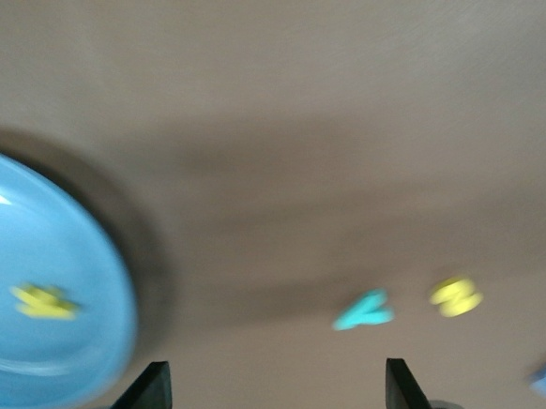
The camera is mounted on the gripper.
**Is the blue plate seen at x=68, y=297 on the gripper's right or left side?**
Left, I think.

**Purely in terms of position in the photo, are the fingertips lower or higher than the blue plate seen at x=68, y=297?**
In the photo, the fingertips appear lower than the blue plate seen at x=68, y=297.

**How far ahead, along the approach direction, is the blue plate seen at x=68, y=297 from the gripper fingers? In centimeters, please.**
8.4 cm.

